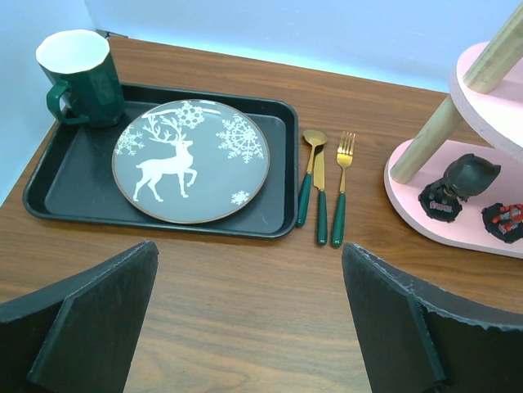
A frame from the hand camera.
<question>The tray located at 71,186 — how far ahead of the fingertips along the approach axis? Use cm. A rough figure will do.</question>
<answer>22 centimetres.</answer>
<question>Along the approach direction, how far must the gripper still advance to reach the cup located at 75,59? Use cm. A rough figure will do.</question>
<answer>31 centimetres.</answer>
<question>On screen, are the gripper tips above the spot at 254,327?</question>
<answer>Yes.</answer>
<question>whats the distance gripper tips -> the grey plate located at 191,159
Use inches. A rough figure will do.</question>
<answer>13 inches.</answer>
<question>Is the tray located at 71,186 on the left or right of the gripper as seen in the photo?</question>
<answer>Left.</answer>
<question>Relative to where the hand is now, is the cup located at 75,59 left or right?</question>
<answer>Left.</answer>
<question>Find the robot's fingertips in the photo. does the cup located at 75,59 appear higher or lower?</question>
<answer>Higher.</answer>
